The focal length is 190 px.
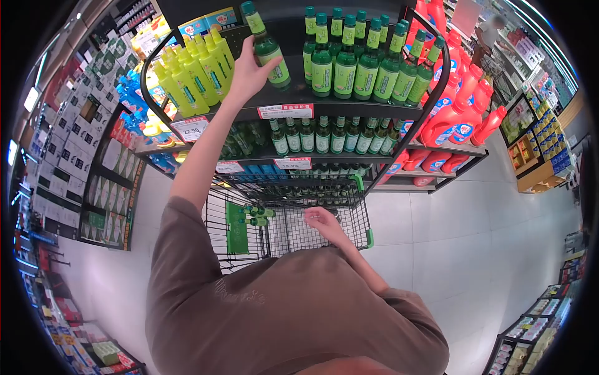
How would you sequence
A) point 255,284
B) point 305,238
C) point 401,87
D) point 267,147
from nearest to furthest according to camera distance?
point 255,284, point 401,87, point 267,147, point 305,238

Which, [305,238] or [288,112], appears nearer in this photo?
[288,112]

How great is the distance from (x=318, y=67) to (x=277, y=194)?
86.1cm

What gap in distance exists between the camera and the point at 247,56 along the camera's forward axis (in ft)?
0.937

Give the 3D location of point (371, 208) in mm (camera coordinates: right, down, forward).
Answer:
(605, 198, 1571)

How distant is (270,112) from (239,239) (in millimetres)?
681

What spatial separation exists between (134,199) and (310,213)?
223.5cm

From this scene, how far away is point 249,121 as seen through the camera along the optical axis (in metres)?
0.617

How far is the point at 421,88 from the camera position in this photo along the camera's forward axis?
14.73 inches

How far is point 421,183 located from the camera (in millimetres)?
1324

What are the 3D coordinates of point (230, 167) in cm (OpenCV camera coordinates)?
(-30.4, -7.5, 78.8)

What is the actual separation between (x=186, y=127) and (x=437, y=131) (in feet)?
3.269

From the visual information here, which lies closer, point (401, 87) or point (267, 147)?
point (401, 87)

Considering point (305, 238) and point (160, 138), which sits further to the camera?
point (305, 238)

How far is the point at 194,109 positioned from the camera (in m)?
0.469

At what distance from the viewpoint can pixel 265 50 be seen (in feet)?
1.011

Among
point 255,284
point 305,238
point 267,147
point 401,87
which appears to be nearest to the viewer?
point 255,284

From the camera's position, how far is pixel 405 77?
0.355 metres

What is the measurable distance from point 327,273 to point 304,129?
0.448 m

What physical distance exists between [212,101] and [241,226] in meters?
0.659

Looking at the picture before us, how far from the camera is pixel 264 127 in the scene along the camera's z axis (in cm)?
70.7

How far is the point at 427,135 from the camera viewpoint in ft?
2.345

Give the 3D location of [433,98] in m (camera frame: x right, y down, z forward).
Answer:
(0.343, -0.224, 0.375)
